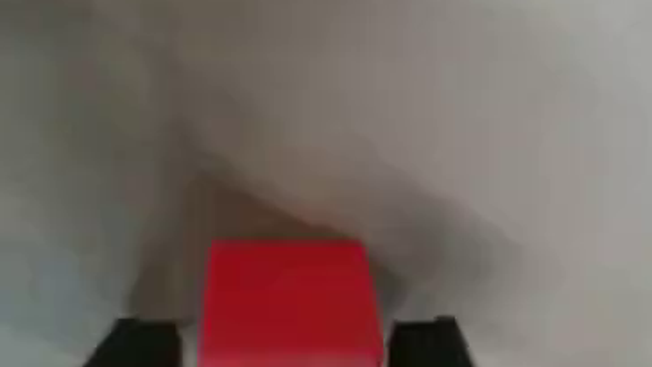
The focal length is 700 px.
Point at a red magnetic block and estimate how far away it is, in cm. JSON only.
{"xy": [292, 332], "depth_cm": 13.1}
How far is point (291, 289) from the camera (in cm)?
14.2
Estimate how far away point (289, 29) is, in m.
0.137
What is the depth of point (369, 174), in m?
0.153
